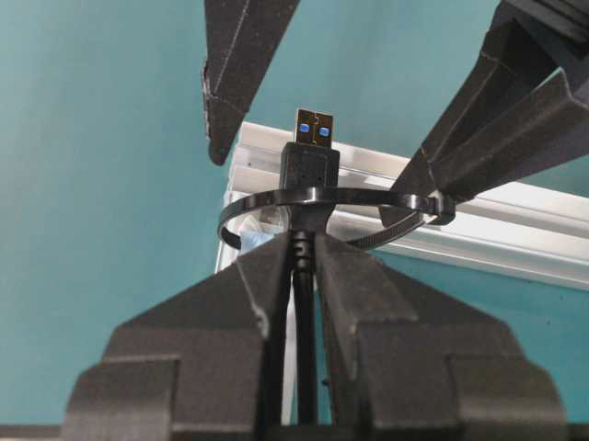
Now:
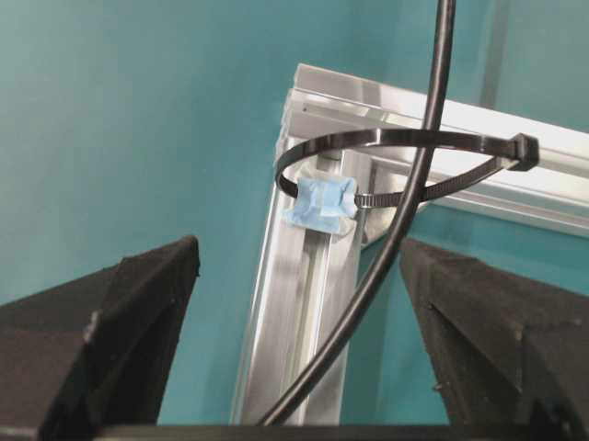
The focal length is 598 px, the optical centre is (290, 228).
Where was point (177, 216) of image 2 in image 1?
[127, 267]
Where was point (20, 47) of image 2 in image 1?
out of view
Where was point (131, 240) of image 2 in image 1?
[81, 292]
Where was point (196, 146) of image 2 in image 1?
[146, 199]
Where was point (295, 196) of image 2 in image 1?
[239, 248]
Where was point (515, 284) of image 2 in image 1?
on the gripper
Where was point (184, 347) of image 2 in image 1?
hidden
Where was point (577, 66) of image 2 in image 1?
hidden
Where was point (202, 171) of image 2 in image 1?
[152, 223]
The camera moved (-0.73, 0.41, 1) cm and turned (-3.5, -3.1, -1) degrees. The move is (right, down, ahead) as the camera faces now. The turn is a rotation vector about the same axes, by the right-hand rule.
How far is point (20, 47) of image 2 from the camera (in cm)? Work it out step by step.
Same point in image 1: out of view, so can't triangulate
Estimated depth ~ 20.9 cm
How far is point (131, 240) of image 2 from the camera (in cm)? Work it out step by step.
Same point in image 1: (81, 292)
Lens distortion: small
With the camera's turn undone = (81, 292) rotated by (3.5, 3.1, 1) degrees = (117, 251)
Shift in x = 117 - 131 = -14 px
Pixels from centre = 117 - 290 = -173 px
Depth = (focal length * move right - pixels from centre * move ahead) / shift = (598 * (-0.73) - (-173) * 1) / (-14) = (-436.54 - (-173)) / (-14) = -263.54 / (-14) = 18.8 cm
